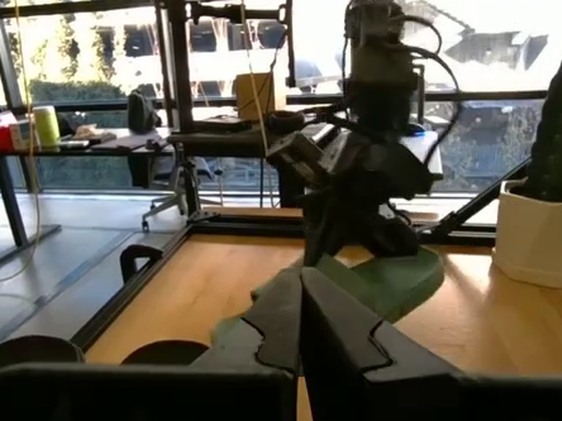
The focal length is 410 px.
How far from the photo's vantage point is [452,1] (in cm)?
289.5

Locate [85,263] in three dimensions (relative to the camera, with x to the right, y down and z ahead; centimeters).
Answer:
(-126.0, 34.2, 256.0)

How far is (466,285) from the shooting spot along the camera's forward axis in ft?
2.15

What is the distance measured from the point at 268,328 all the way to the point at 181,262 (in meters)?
0.70

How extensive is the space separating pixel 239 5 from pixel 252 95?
260 millimetres

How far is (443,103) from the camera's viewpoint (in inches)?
121.52

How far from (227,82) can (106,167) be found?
1258mm

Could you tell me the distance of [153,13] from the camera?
3.19 meters

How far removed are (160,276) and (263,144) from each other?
55.7 cm

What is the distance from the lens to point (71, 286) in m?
2.29

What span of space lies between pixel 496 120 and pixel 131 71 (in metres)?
2.91

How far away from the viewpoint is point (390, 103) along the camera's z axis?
419 millimetres

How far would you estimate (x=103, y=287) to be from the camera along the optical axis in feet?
7.46

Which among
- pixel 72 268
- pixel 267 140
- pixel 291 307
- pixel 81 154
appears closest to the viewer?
pixel 291 307

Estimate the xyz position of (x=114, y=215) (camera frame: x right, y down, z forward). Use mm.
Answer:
(-1373, 42, 3296)

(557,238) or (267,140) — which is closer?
(557,238)

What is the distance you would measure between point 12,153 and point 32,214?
3.838 feet

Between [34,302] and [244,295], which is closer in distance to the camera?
[244,295]

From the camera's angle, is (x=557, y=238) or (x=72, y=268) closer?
(x=557, y=238)

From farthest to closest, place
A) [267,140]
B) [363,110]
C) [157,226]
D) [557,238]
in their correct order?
[157,226] > [267,140] > [557,238] > [363,110]

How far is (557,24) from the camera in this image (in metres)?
2.88

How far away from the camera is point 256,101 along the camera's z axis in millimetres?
1278

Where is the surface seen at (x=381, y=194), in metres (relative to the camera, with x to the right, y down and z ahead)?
(0.099, -0.016, 0.411)
